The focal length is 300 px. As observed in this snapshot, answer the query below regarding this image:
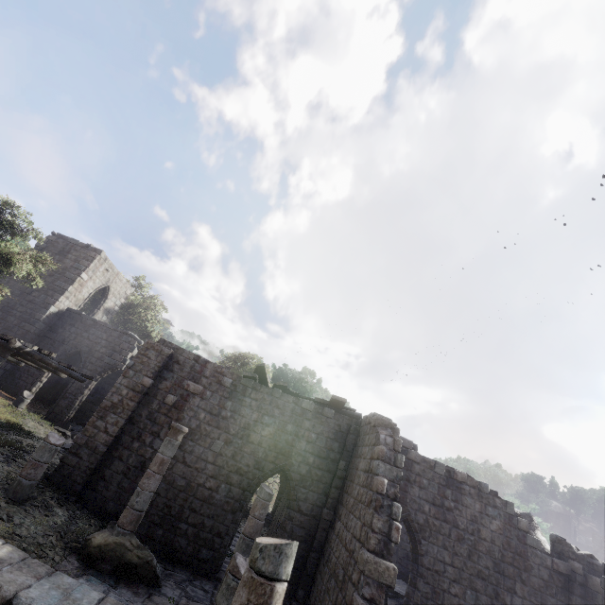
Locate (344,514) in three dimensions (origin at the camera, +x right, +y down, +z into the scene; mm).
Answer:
(1408, 7103, 10125)

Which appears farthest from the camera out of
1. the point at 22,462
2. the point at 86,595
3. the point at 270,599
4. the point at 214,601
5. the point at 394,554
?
the point at 394,554

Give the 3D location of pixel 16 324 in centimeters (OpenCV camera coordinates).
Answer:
(-1837, 143, 1944)

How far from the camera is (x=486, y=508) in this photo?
41.2 feet

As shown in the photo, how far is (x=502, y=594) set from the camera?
445 inches

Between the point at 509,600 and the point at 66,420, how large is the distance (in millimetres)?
23451

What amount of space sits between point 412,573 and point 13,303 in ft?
88.1

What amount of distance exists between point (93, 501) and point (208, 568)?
16.3 feet

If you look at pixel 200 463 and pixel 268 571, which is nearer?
pixel 268 571

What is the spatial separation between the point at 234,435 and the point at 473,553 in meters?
10.4

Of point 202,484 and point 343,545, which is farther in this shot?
point 202,484

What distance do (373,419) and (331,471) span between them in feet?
11.9

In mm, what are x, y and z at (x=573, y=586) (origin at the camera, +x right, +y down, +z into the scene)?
(10226, 10726, 11422)

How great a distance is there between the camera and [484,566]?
38.2 feet

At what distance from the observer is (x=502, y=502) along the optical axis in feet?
41.8

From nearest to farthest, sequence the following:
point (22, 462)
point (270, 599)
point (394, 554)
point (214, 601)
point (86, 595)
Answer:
point (270, 599) → point (86, 595) → point (214, 601) → point (22, 462) → point (394, 554)

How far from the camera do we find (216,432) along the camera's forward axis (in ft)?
42.1

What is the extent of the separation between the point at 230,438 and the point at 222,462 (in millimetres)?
941

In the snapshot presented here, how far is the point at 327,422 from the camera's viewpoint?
1350 cm

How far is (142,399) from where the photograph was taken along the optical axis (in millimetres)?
13000

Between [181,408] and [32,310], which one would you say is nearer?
[181,408]

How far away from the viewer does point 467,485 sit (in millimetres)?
12875

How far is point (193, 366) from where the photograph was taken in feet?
45.6
